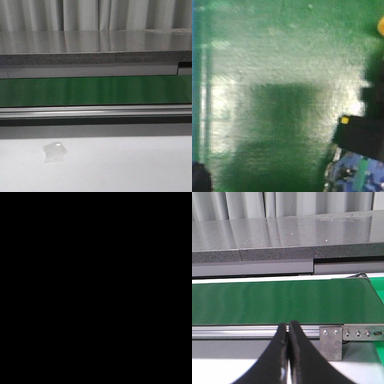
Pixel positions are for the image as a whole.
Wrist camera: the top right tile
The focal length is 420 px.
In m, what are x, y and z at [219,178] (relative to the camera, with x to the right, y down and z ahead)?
(-0.026, 0.032, 0.169)

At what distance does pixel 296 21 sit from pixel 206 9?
0.04 meters

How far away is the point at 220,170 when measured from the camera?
0.17 meters

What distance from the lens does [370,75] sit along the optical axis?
0.544 ft

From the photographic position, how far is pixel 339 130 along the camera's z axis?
166 millimetres

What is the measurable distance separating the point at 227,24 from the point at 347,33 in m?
0.05

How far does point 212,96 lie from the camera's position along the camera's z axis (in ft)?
0.55

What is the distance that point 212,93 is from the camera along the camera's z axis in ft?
0.55

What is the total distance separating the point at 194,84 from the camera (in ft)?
0.56

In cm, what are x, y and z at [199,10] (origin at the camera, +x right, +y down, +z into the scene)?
(-3.4, -3.3, 16.9)

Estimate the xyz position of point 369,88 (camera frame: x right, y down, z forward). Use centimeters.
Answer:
(3.2, -0.3, 16.6)

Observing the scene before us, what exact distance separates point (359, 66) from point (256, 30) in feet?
0.14

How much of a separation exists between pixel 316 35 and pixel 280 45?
1.4 cm

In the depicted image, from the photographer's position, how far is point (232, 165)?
6.63 inches

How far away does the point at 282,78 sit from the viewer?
167 mm

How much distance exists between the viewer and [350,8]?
16.6cm

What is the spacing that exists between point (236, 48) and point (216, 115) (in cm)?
2.7
